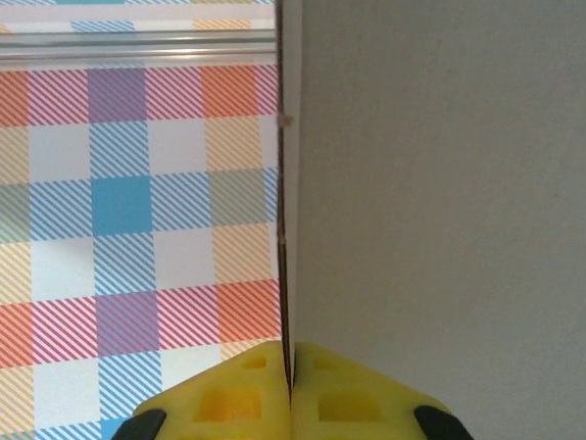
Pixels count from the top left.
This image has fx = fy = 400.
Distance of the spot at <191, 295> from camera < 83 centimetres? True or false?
true
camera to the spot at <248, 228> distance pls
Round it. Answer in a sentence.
That's 62 centimetres.
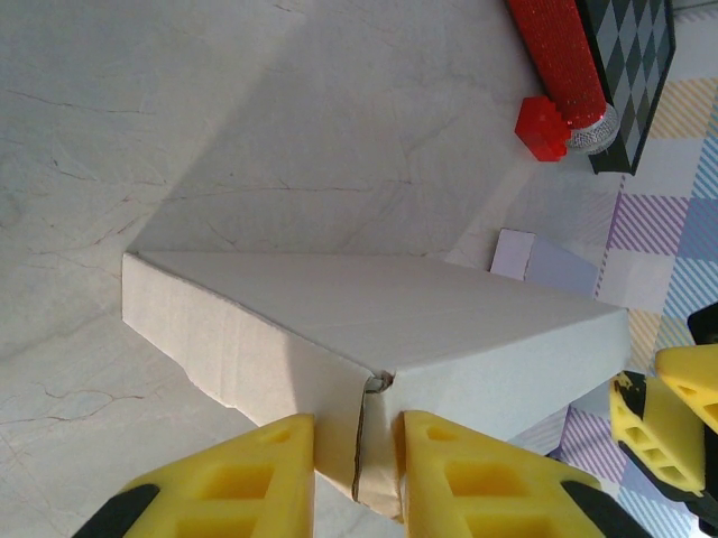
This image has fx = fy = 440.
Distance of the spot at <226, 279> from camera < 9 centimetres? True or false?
false
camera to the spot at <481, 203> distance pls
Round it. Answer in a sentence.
That's 35 centimetres.
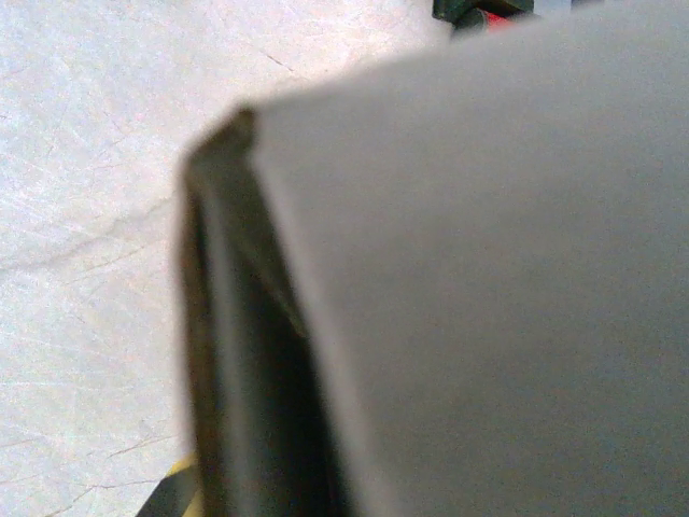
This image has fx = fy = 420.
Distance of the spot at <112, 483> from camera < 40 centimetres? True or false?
true
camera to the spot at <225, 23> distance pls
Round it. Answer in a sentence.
That's 25 centimetres.
